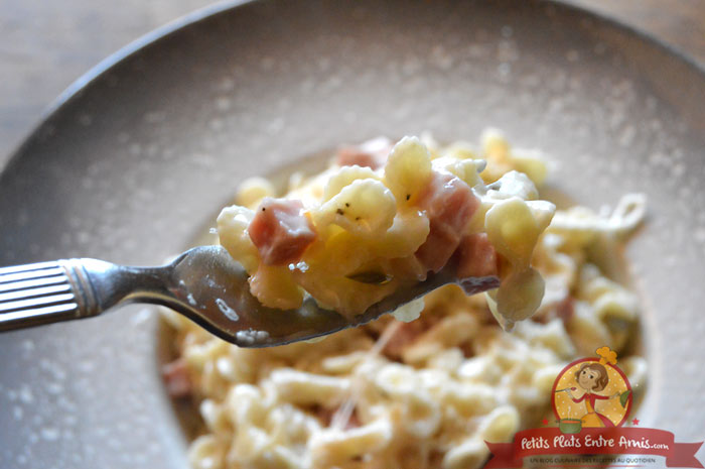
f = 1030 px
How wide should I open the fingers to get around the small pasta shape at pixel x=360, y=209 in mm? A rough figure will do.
10 millimetres

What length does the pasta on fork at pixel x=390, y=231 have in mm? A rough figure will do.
64 millimetres

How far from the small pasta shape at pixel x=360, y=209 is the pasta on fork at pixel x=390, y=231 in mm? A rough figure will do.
8 millimetres

